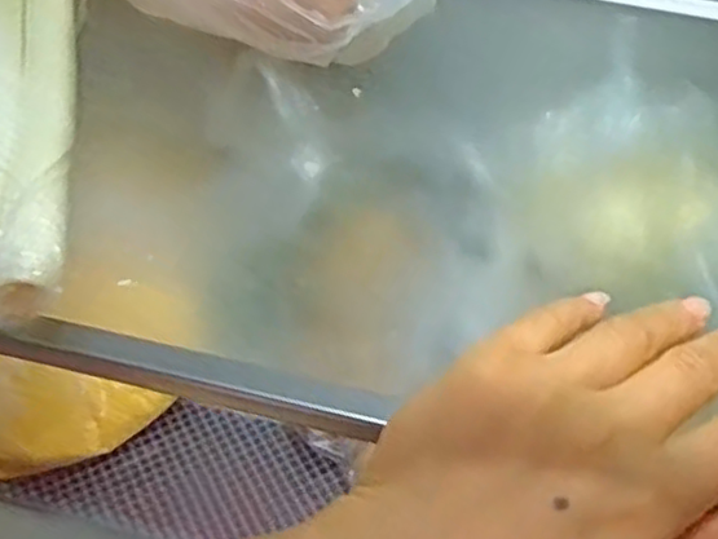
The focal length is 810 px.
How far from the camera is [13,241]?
254 millimetres

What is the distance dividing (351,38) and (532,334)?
191 mm

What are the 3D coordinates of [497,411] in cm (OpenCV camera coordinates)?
(3.9, 3.9, 22.3)

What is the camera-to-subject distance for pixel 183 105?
42.5 cm

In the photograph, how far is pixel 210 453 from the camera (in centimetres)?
45.9

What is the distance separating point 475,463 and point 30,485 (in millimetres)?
301

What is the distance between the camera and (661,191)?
422mm

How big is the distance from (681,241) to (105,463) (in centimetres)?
32.7

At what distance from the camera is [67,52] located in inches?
14.80

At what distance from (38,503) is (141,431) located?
0.06 meters

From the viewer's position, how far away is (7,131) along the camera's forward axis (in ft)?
1.02

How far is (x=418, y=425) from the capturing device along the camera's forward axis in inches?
9.12

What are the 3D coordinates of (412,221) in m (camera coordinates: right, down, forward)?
(0.031, -0.027, 0.447)

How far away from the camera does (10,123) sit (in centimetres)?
31.6

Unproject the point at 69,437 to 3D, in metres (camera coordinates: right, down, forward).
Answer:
(-0.148, 0.086, 0.433)

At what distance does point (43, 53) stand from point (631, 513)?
305 millimetres

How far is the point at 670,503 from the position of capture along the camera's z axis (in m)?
0.21

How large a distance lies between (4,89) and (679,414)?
28.0cm
